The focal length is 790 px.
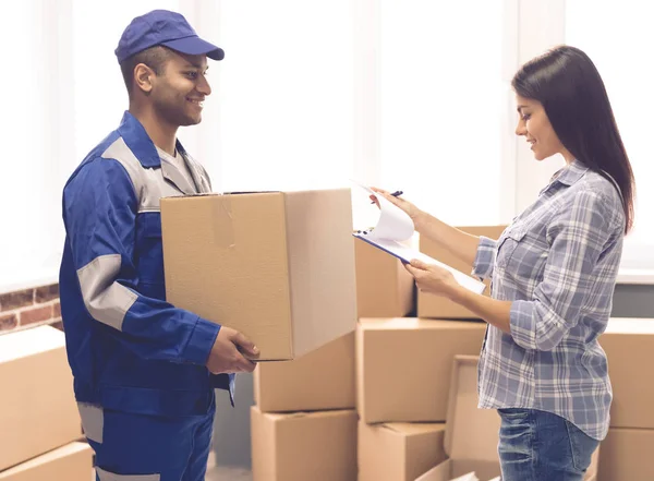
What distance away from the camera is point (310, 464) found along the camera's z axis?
108 inches

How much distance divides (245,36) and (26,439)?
6.32 feet

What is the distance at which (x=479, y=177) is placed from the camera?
121 inches

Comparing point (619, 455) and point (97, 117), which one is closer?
point (619, 455)

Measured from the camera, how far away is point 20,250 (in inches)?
107

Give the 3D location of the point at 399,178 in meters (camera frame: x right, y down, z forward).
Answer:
(0.29, -0.25, 3.16)

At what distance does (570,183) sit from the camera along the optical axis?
58.4 inches

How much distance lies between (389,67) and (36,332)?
5.52 feet

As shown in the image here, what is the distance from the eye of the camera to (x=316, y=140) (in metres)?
3.26

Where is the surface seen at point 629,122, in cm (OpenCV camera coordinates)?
(112, -44, 292)

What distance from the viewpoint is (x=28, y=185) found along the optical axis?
276 centimetres

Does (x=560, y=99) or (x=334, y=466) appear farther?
(x=334, y=466)

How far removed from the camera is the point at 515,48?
3004 millimetres

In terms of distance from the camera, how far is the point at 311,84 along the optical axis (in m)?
3.24

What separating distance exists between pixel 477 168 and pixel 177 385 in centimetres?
193

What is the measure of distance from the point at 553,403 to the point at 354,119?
75.6 inches

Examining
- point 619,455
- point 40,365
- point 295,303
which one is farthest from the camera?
point 619,455

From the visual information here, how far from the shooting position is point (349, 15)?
3164mm

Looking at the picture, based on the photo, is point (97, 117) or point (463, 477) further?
point (97, 117)

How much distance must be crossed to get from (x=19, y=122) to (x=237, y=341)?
1.70 m

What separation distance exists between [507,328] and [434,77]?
1.79m

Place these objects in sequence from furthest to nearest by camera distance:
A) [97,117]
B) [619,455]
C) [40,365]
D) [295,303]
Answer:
[97,117] → [619,455] → [40,365] → [295,303]

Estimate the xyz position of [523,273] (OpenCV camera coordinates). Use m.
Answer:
(0.37, 0.06, 1.50)
